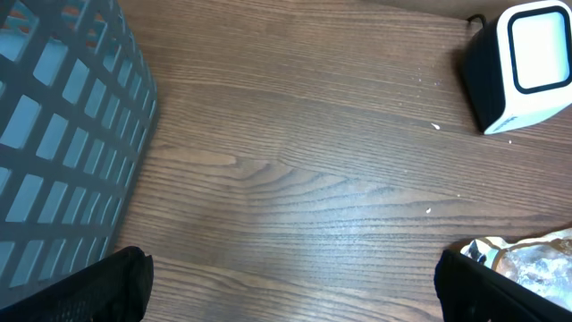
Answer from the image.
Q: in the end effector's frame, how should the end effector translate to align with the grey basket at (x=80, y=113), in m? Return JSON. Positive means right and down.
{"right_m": -0.133, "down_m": -0.019}

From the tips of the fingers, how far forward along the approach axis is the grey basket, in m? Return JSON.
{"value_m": 0.110}

